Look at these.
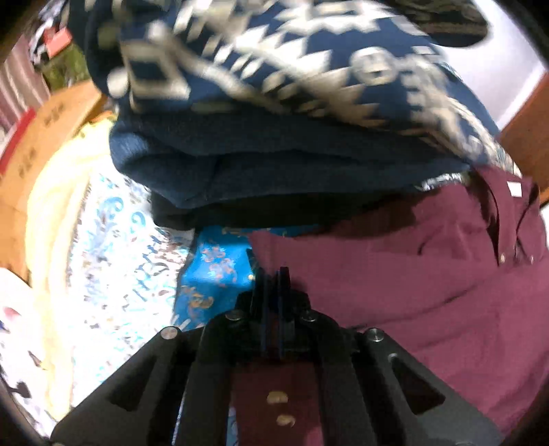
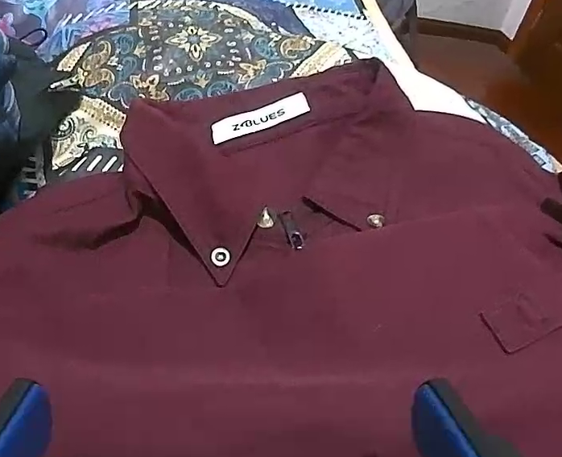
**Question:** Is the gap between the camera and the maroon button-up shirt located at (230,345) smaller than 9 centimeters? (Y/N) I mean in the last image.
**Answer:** N.

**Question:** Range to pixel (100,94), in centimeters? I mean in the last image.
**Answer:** About 33.1 centimeters.

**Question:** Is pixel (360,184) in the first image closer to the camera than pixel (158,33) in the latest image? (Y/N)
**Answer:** Y.

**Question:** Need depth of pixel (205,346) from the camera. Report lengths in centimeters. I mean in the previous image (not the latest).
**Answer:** About 6.0 centimeters.

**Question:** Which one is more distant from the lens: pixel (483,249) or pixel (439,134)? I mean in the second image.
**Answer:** Pixel (439,134).

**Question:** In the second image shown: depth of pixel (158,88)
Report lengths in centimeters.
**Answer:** About 32.8 centimeters.

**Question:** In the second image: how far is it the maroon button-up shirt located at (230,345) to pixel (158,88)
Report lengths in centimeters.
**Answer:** About 20.0 centimeters.

